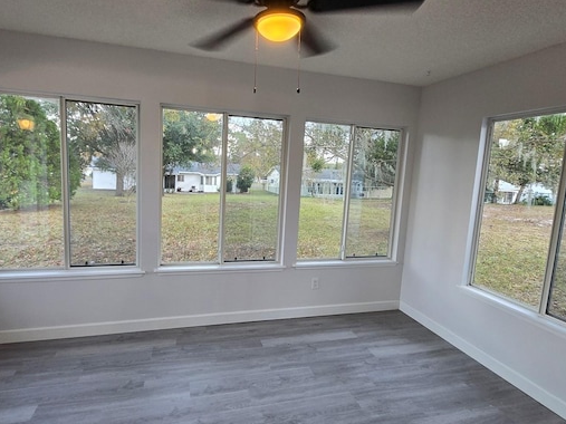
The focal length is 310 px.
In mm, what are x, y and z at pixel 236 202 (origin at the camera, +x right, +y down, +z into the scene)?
(-498, -97, 3200)

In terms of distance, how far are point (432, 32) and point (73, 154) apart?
9.95 feet

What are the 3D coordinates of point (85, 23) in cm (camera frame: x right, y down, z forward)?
(-144, -137, 216)

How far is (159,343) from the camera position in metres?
2.75

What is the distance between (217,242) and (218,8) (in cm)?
206

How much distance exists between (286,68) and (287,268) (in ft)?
6.69

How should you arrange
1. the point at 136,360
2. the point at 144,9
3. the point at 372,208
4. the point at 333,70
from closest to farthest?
the point at 144,9 < the point at 136,360 < the point at 333,70 < the point at 372,208

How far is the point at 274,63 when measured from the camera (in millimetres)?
2896

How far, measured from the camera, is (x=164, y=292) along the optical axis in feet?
9.76

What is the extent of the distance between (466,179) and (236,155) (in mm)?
2219

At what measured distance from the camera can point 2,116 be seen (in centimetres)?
242

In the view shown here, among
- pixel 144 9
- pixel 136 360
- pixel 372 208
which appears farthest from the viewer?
pixel 372 208

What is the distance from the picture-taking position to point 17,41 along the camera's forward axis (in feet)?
7.55

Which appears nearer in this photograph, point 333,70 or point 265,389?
point 265,389

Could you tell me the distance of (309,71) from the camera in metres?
3.14

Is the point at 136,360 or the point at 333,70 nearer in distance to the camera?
the point at 136,360

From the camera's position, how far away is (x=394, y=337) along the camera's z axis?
3206 millimetres

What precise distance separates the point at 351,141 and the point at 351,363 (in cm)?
223

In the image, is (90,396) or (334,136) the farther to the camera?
(334,136)

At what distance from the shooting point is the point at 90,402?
2.00m

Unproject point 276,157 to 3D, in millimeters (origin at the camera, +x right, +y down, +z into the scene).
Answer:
(-84, -566, 3267)

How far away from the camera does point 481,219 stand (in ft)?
9.96

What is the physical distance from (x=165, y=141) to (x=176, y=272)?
4.17 feet
